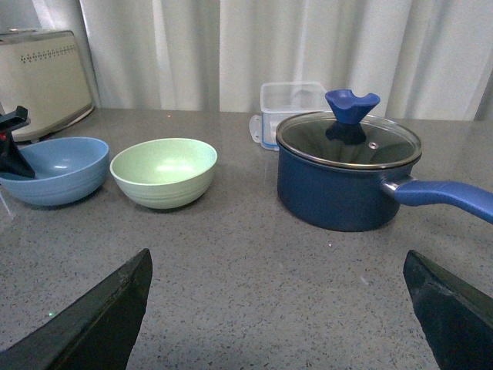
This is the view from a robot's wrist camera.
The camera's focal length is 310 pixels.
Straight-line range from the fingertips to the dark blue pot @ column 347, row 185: 24 cm.
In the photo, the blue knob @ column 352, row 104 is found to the right of the gripper.
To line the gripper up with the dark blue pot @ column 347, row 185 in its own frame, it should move 9 cm right and 8 cm down.
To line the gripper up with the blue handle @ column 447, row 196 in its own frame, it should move 16 cm right and 6 cm down.
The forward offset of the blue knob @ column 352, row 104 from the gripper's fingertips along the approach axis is 26 cm.
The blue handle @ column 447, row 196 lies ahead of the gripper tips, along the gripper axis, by 14 cm.
